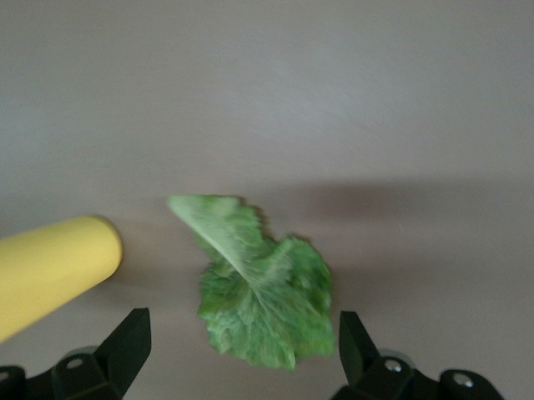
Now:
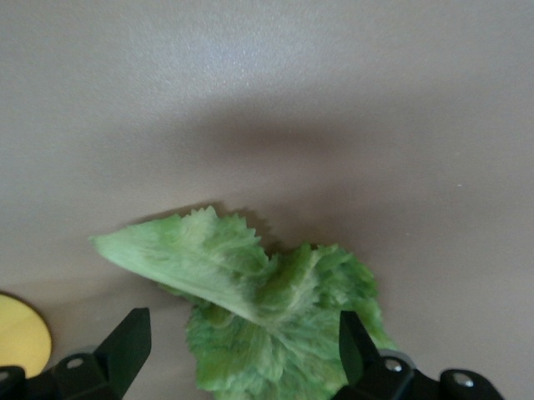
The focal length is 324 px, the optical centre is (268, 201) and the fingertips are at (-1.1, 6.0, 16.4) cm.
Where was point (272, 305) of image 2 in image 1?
[256, 268]
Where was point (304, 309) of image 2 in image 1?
[277, 282]
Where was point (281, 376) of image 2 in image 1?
[252, 323]
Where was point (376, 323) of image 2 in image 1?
[325, 308]
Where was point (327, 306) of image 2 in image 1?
[294, 285]
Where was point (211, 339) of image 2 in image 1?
[215, 288]
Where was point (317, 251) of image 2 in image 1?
[292, 240]
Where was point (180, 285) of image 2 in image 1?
[206, 236]
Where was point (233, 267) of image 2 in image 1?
[239, 236]
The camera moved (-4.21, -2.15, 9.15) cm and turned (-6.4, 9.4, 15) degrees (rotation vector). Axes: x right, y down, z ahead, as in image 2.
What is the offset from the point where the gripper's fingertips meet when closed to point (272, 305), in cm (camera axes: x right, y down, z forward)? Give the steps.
In image 1: (256, 268)
Lens distortion: small
With the camera's turn undone = (256, 268) rotated by (6.4, -9.4, -15) degrees = (216, 240)
Disparity in y = 240 - 305 = -65 px
Pixels from centre = 240 - 201 = 39 px
Depth = (focal length · move down - pixels from centre · move ahead) / disparity = (324 · (-2.15) - 39 · 9.15) / (-65) = (-696.6 - 356.85) / (-65) = -1053.45 / (-65) = 16.2 cm
Right of the camera = (x - centre x) · depth / focal length = (272 - 268) · 16.2 / 324 = 0.2 cm
Down from the camera = (y - centre y) · depth / focal length = (305 - 201) · 16.2 / 324 = 5.2 cm
Offset = (right, down, depth) - fingertips = (0.2, 5.2, 16.2) - (-1.1, 6.0, 16.4) = (1.3, -0.8, -0.2) cm
Between the fingers? yes
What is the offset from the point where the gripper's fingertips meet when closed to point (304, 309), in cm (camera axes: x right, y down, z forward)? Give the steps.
In image 1: (277, 282)
Lens distortion: small
With the camera's turn undone = (277, 282) rotated by (6.4, -9.4, -15) degrees = (240, 247)
Disparity in x = 240 - 304 = -64 px
Pixels from centre = 240 - 268 = -28 px
Depth = (focal length · move right - pixels from centre · move ahead) / disparity = (324 · (-4.21) - (-28) · 9.15) / (-64) = (-1364.04 - (-256.2)) / (-64) = -1107.84 / (-64) = 17.3 cm
Right of the camera = (x - centre x) · depth / focal length = (304 - 268) · 17.3 / 324 = 1.9 cm
Down from the camera = (y - centre y) · depth / focal length = (309 - 201) · 17.3 / 324 = 5.8 cm
Offset = (right, down, depth) - fingertips = (1.9, 5.8, 17.3) - (-1.1, 6.0, 16.4) = (3.0, -0.2, 0.9) cm
Between the fingers? maybe
